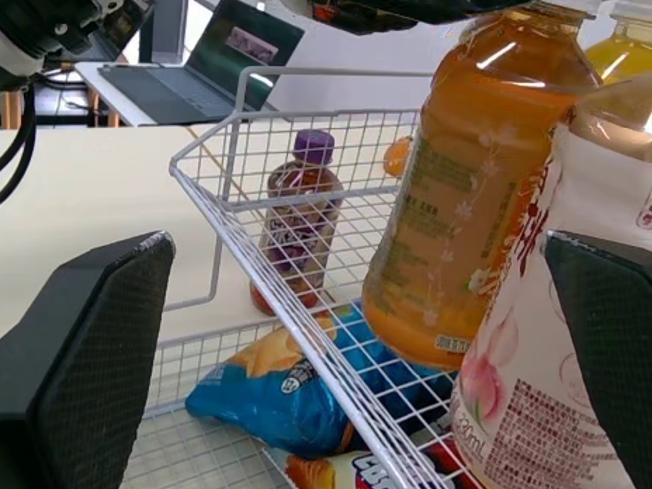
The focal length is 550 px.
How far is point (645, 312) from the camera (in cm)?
7.4
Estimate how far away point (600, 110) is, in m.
0.143
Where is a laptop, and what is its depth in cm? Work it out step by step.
Location: (194, 93)
Edge pixels: (139, 107), (285, 22)
Apparent span = sqrt((285 - 139)**2 + (107 - 22)**2) = 169 px
Actual span ~ 38.9 cm
Distance = focal length * actual span / apparent span = 550 * 38.9 / 169 = 126.6 cm
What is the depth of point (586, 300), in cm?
9.0
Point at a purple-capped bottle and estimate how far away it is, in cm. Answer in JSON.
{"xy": [300, 226], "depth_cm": 41.0}
